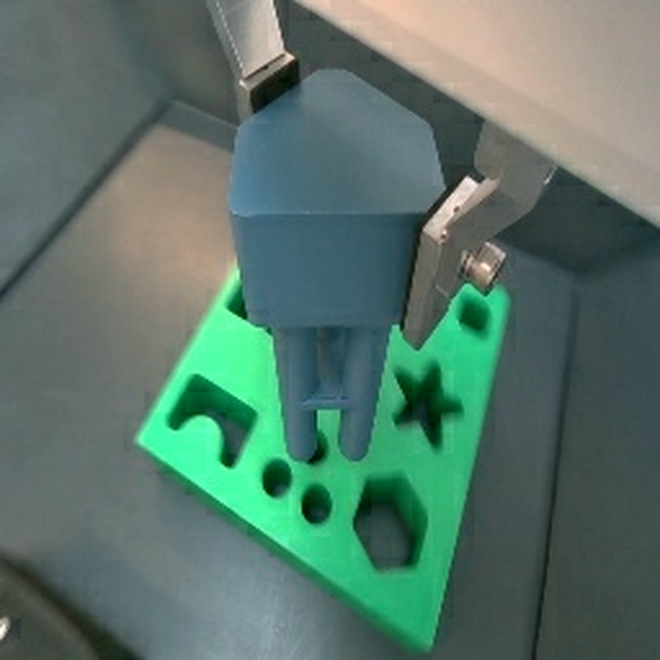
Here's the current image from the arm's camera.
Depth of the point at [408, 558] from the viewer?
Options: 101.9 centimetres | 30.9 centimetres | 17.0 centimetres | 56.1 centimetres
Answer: 30.9 centimetres
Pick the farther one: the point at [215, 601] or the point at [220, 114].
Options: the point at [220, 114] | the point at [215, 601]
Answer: the point at [220, 114]
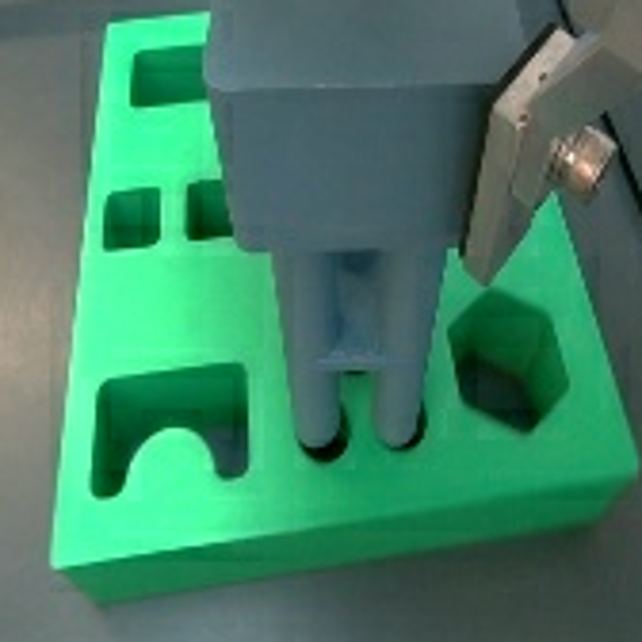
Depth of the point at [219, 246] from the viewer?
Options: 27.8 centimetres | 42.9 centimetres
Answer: 27.8 centimetres
